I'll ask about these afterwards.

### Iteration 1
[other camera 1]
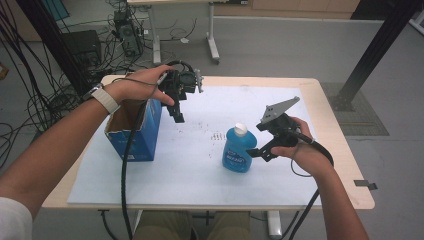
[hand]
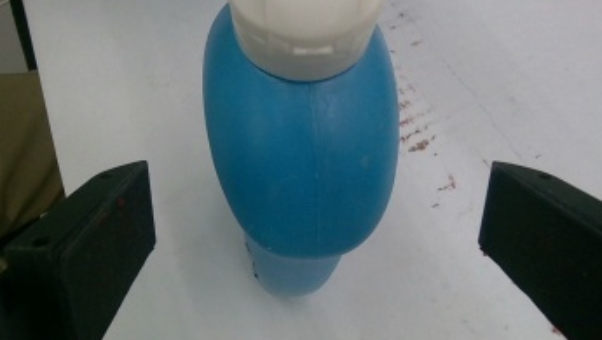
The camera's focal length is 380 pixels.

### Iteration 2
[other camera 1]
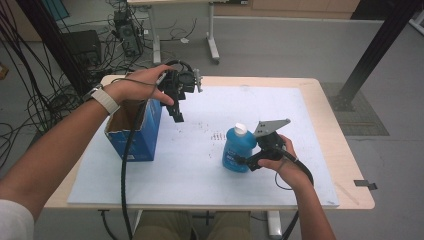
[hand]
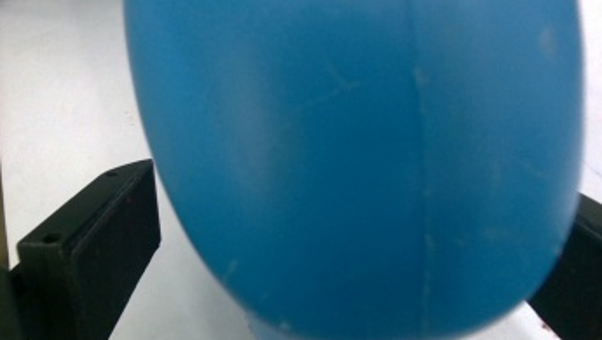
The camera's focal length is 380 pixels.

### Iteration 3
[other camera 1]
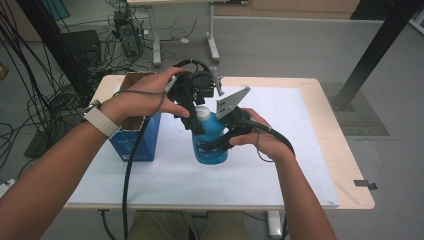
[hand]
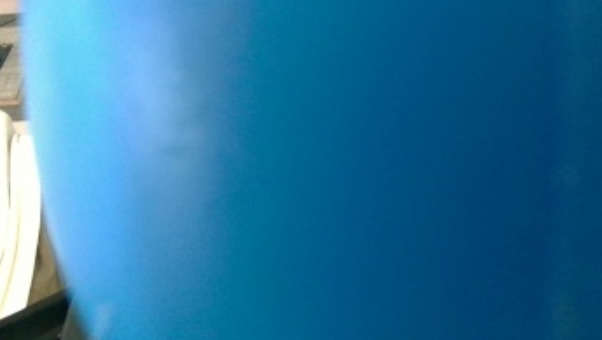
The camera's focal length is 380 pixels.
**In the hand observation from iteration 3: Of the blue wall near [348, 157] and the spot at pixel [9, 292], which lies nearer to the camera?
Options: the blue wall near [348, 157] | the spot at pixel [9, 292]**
the blue wall near [348, 157]

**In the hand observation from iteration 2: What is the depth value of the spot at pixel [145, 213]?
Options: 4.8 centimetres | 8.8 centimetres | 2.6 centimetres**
8.8 centimetres

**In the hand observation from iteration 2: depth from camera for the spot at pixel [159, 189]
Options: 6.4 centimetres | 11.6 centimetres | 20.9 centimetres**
20.9 centimetres

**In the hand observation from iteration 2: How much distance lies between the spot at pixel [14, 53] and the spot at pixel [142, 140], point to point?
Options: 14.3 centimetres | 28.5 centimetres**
14.3 centimetres

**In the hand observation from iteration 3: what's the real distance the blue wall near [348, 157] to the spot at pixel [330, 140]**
0.3 centimetres

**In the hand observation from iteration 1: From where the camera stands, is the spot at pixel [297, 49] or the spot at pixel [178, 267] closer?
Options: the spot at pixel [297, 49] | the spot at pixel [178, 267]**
the spot at pixel [297, 49]

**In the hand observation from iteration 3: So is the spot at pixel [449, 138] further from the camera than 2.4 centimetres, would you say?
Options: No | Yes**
Yes

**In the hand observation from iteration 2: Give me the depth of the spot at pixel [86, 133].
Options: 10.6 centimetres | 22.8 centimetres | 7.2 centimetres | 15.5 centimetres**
22.8 centimetres

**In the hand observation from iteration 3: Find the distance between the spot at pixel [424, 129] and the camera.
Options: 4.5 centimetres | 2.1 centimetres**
4.5 centimetres

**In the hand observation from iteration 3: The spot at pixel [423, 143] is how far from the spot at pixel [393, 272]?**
1.6 centimetres

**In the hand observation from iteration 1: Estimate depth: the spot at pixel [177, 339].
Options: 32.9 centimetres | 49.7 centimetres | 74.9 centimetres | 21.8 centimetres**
21.8 centimetres

